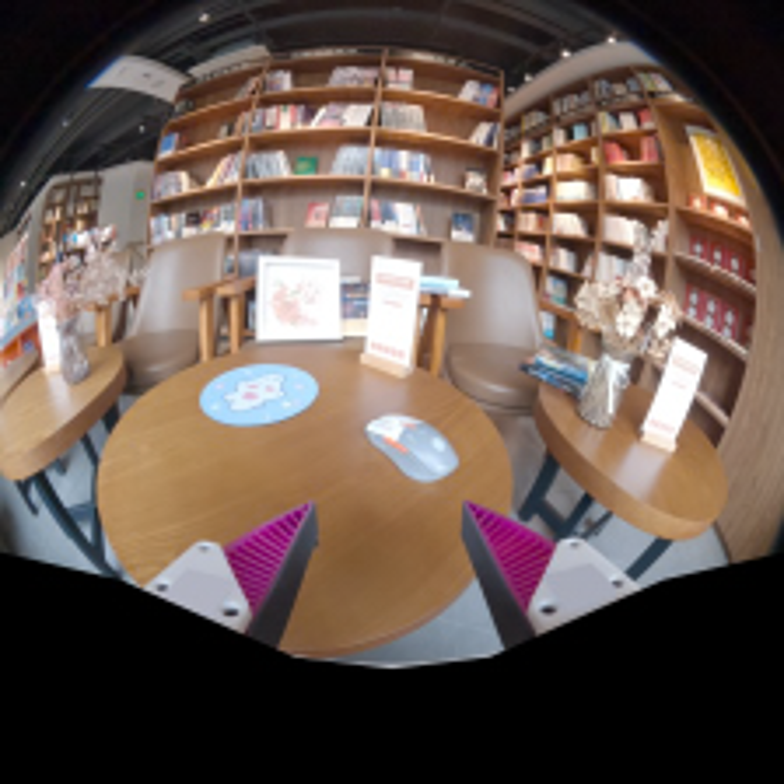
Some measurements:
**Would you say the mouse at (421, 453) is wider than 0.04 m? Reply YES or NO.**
YES

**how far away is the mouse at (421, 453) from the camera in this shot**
Estimated at 34.5 cm.

